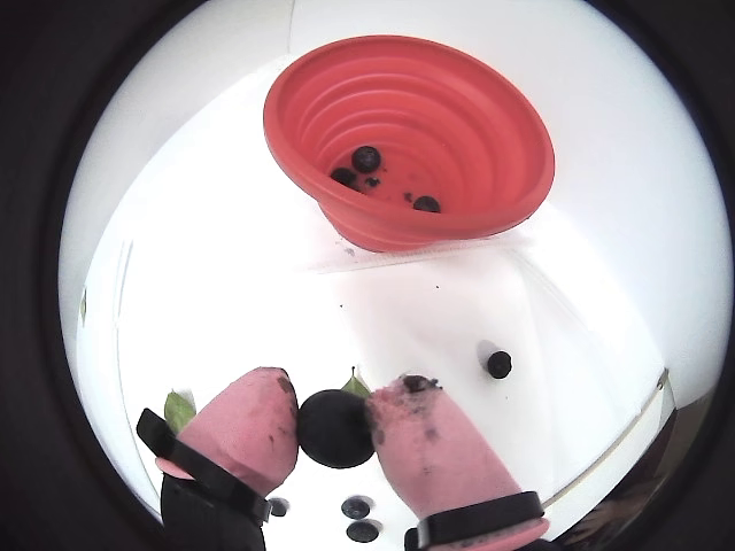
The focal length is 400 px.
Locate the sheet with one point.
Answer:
(230, 297)

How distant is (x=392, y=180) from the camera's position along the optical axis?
0.692 ft

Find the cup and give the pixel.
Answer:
(481, 196)
